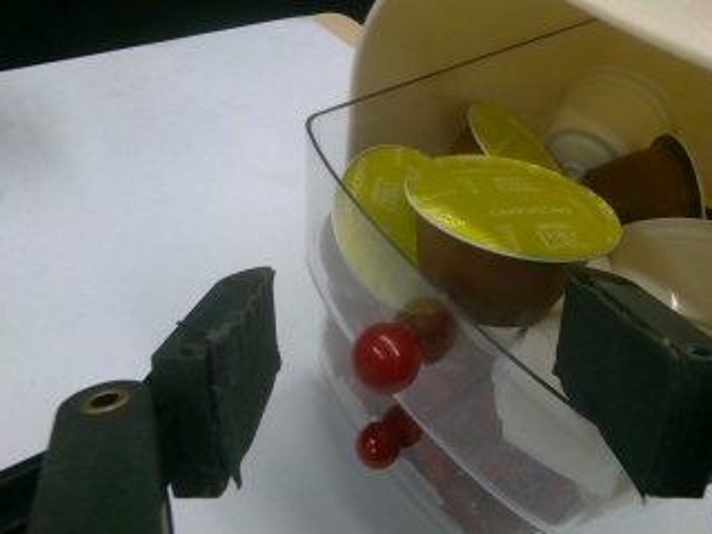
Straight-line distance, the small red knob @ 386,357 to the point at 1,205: 30 cm.
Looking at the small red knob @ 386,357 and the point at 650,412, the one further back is the small red knob @ 386,357.
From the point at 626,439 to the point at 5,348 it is 28 cm.
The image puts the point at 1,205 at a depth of 31 cm.
